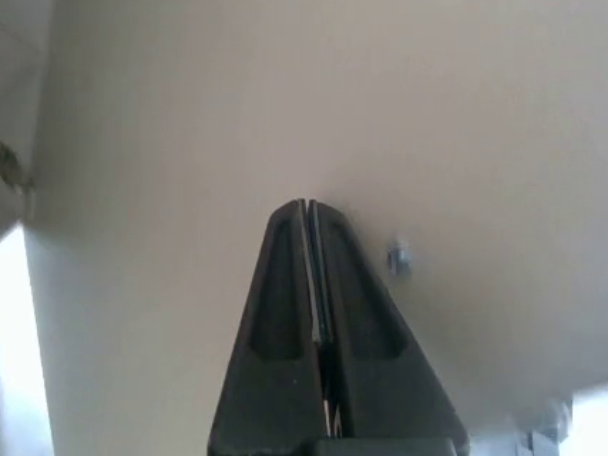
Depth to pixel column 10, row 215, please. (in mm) 596
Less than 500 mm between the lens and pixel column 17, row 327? No
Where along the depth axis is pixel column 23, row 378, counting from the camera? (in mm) 613
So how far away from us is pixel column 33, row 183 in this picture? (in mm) 537
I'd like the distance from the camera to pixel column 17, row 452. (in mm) 574
